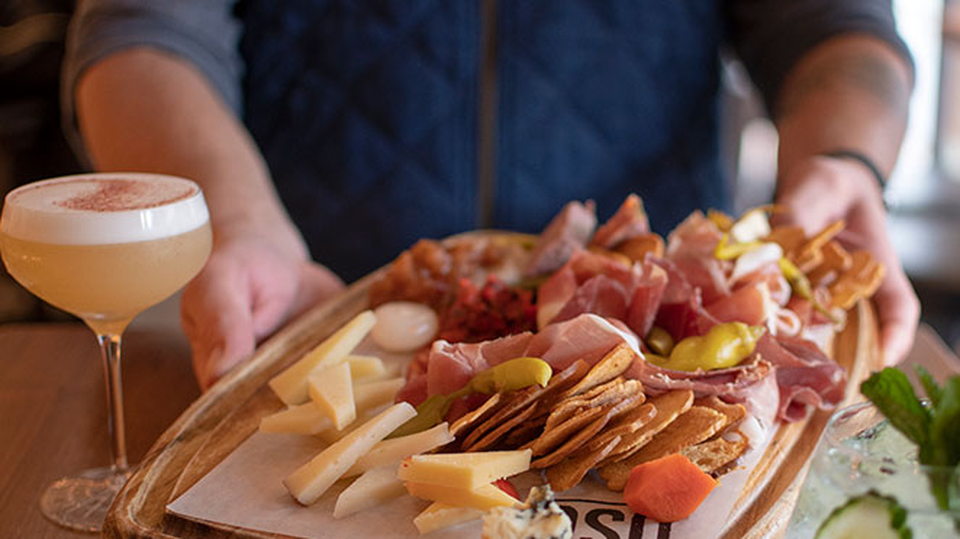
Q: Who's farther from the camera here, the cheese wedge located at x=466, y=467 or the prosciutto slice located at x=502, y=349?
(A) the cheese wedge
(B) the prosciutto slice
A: B
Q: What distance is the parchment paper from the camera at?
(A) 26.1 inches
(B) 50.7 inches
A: A
